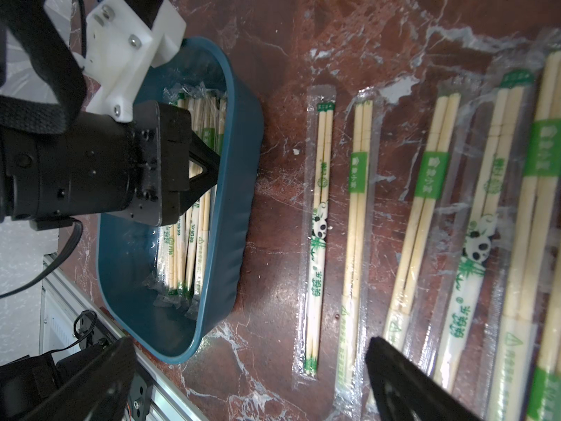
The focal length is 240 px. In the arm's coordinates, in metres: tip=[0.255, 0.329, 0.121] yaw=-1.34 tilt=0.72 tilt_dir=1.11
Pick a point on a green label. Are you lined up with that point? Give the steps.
Green label: at (435, 160)
Where the gripper would land if lowered vertically: (330, 276)
Error right in the picture ≈ 0.064 m
Error up in the picture ≈ 0.079 m
Picture right, in the arm's axes = (cos(yaw), sin(yaw)) = (cos(-1.34), sin(-1.34)) = (0.229, -0.973)
Picture up, in the arm's axes = (-sin(yaw), cos(yaw)) = (0.973, 0.229)
Move = error right × picture right + error up × picture up = 0.064 × (0.229, -0.973) + 0.079 × (0.973, 0.229) = (0.092, -0.044) m
Target = tip + move = (0.255, 0.329) + (0.092, -0.044) = (0.347, 0.285) m
Distance to move = √(0.092² + (-0.044)²) = 0.102 m
Lined up (within 0.02 m)? 0.102 ≥ 0.02, so no
